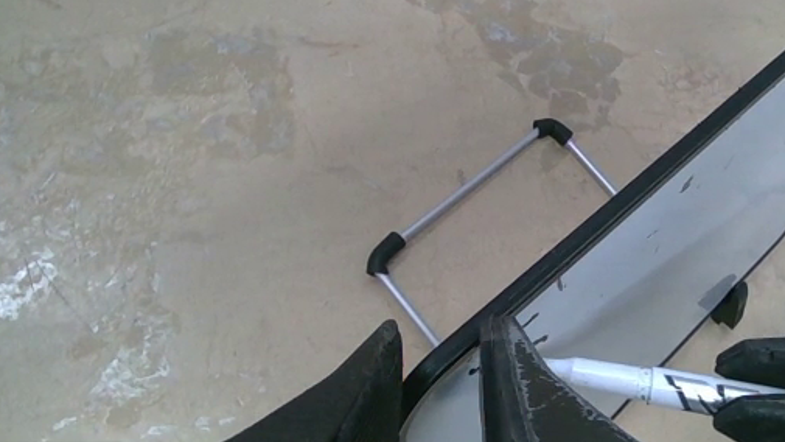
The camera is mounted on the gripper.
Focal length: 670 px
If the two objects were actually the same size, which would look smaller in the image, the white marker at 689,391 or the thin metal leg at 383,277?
the thin metal leg

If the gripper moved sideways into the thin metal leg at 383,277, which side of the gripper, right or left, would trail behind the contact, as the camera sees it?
right

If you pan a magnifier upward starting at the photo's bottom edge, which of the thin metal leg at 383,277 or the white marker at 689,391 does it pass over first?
the white marker

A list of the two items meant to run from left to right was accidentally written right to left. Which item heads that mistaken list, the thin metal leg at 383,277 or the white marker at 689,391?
the white marker

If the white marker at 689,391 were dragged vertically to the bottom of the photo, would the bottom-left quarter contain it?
no

